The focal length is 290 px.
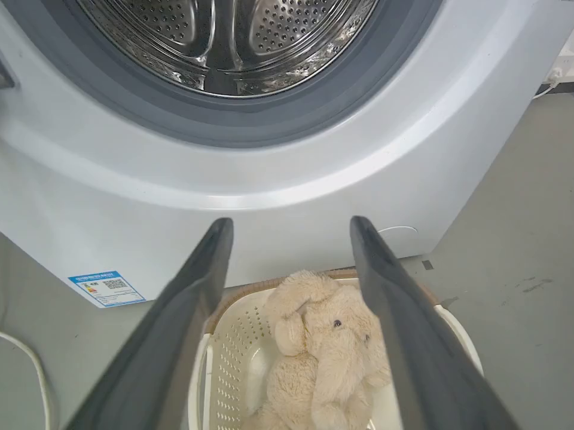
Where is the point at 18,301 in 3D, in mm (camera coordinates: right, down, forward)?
(-498, 160, 547)

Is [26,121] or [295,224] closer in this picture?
[26,121]

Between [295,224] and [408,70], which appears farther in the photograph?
[295,224]

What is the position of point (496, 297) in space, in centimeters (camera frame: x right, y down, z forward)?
(38.6, 15.4, 52.0)

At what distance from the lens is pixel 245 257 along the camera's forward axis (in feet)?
1.48

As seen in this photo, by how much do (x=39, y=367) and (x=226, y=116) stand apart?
0.51 m

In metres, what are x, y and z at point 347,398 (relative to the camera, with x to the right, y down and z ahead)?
(0.064, 0.197, 0.314)

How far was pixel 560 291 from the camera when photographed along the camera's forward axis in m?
0.52

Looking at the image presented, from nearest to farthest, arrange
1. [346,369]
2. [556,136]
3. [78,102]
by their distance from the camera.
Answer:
[78,102], [346,369], [556,136]

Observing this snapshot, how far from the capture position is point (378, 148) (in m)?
0.34

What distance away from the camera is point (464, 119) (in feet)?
1.00

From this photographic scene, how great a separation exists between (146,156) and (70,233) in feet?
0.47

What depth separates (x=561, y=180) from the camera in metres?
0.69

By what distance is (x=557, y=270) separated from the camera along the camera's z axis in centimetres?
54.5

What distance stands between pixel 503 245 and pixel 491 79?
451mm

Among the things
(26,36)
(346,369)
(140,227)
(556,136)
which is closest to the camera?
(26,36)

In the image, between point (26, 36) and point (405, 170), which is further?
point (405, 170)

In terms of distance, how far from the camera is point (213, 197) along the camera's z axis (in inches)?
14.07

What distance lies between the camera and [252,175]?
13.68 inches

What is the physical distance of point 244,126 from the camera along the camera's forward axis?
30.1cm

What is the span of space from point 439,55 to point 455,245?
1.461ft

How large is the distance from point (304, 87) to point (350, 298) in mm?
260

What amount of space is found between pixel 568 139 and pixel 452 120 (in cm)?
82.3
